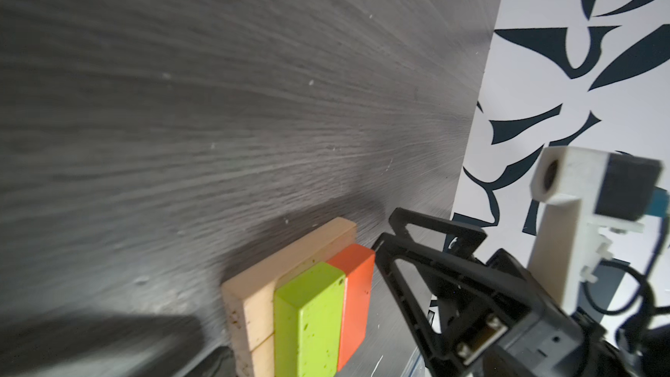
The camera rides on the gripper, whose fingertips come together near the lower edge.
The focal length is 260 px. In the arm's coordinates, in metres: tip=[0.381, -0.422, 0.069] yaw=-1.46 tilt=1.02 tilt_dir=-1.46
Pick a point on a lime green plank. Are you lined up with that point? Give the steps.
Lime green plank: pixel (309, 337)
Where the gripper would land if it went straight down: (308, 335)
Offset right in the image ~ 0.000 m
Offset up in the image ~ -0.001 m
Image right, in the arm's axes = (cos(yaw), sin(yaw)) = (cos(-1.46), sin(-1.46)) = (0.111, -0.994)
Image up, in the arm's axes = (-sin(yaw), cos(yaw)) = (0.994, 0.111)
Move = offset right * image right + offset up * image up = 0.000 * (0.111, -0.994) + (-0.001) * (0.994, 0.111) = (-0.001, 0.000) m
Goal = tip + move = (0.381, -0.422) + (-0.001, 0.000) = (0.380, -0.422) m
Length of the move = sqrt((-0.001)**2 + 0.000**2) = 0.001 m
Lined up (within 0.02 m)? 0.001 < 0.02, so yes
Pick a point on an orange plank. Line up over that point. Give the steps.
Orange plank: pixel (354, 302)
Where the gripper would land if it went straight down: (308, 335)
Offset right in the image ~ 0.034 m
Offset up in the image ~ -0.011 m, ignoring height (the point only appears above the landing spot because of the viewpoint)
Image right, in the arm's axes = (cos(yaw), sin(yaw)) = (cos(-1.46), sin(-1.46)) = (0.111, -0.994)
Image up, in the arm's axes = (-sin(yaw), cos(yaw)) = (0.994, 0.111)
Move = offset right * image right + offset up * image up = 0.034 * (0.111, -0.994) + (-0.011) * (0.994, 0.111) = (-0.007, -0.035) m
Goal = tip + move = (0.381, -0.422) + (-0.007, -0.035) = (0.374, -0.457) m
Length of the move = sqrt((-0.007)**2 + (-0.035)**2) = 0.036 m
Lined up to begin with (within 0.02 m)? 0.036 >= 0.02, so no
